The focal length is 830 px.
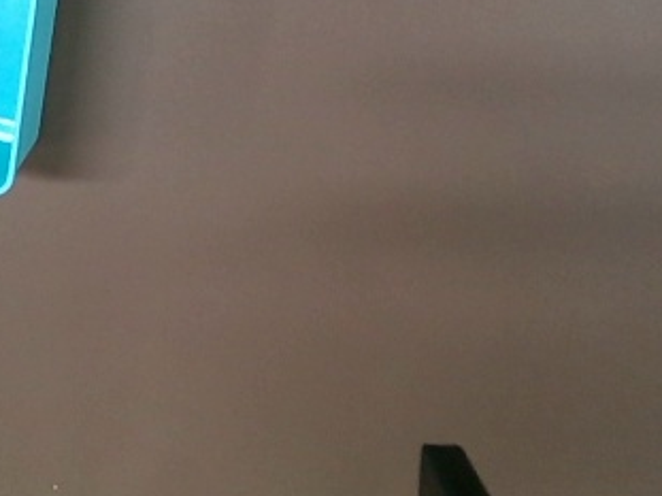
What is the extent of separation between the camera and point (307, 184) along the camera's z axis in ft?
2.089

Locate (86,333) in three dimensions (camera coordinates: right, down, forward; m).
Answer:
(-0.199, 0.069, 0.658)

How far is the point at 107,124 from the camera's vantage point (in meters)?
0.606

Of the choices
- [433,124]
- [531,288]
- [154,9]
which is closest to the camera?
[154,9]

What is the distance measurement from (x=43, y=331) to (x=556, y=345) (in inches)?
16.37

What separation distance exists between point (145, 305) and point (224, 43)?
21.7cm

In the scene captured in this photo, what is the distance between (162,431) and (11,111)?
291 mm

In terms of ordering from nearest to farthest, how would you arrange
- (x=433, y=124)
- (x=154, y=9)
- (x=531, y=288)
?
(x=154, y=9) → (x=433, y=124) → (x=531, y=288)

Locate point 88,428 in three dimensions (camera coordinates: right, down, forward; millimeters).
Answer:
(-204, 151, 685)

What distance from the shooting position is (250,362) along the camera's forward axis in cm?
68.0

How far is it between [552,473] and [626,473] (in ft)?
0.207

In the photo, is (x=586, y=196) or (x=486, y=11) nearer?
(x=486, y=11)

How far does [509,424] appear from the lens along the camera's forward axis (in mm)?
721

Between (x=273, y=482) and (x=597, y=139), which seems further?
(x=273, y=482)

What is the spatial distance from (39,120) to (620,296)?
0.474m

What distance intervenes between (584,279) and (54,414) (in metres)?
0.444

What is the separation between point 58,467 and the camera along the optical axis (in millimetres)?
694

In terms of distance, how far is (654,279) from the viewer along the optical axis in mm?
691

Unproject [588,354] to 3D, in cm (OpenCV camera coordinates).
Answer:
(20.6, 8.5, 70.7)

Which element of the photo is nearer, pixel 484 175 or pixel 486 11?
pixel 486 11

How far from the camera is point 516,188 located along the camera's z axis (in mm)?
655

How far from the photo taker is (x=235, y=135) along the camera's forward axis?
24.37 inches

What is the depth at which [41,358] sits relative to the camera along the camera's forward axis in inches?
26.03
